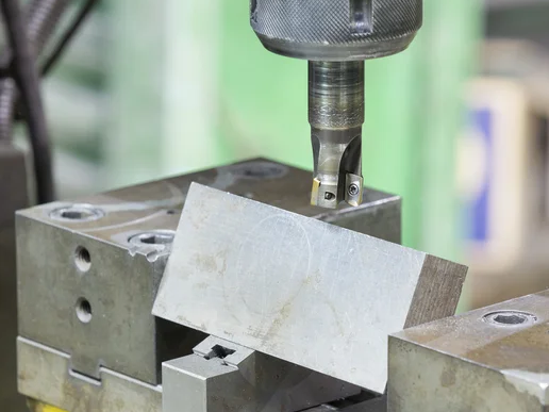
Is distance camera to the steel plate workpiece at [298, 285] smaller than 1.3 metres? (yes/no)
Yes.

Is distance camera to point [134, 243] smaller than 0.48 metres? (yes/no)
No.

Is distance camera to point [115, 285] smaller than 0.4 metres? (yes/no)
No.

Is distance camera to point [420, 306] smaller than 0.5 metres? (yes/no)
No.

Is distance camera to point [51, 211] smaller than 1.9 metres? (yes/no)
Yes.

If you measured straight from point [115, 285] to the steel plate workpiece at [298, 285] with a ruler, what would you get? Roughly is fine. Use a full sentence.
The distance separating point [115, 285] and the steel plate workpiece at [298, 285] is roughly 0.09 metres.

